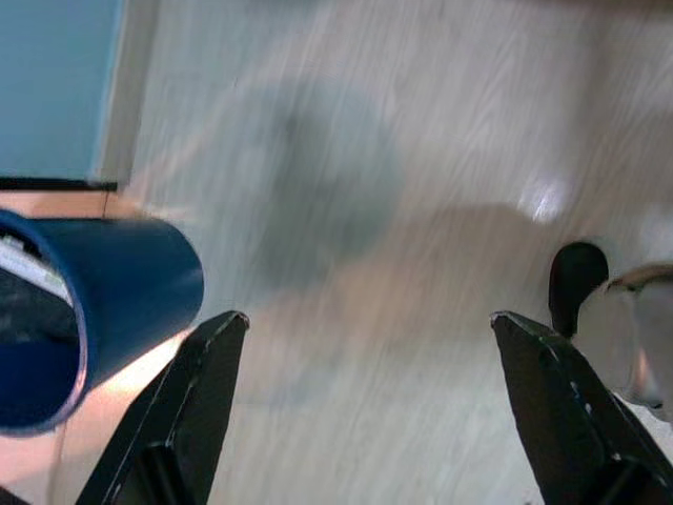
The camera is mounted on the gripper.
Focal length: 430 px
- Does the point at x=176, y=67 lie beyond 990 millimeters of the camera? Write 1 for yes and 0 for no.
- 0
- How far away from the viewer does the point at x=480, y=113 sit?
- 576 millimeters
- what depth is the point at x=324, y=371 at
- 716 millimeters
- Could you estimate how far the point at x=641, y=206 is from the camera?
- 535 millimeters
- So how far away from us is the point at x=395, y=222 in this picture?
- 636 millimeters
